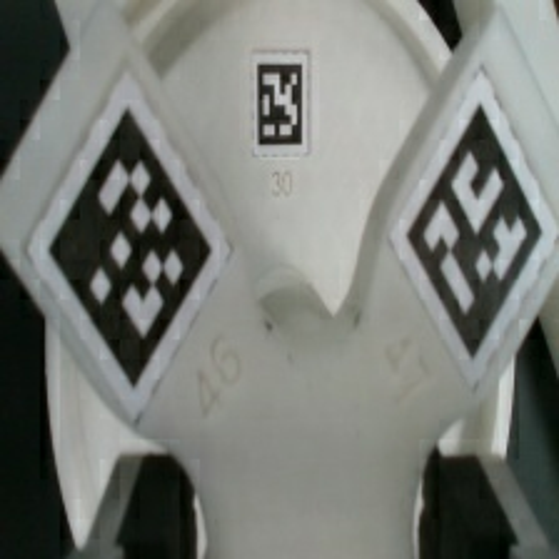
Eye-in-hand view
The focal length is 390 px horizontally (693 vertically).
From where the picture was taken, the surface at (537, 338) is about 19 centimetres away.
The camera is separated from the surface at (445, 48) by 17 centimetres.
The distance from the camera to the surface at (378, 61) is 18 centimetres.
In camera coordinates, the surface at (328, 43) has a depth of 18 centimetres.
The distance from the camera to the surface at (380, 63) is 18 centimetres.
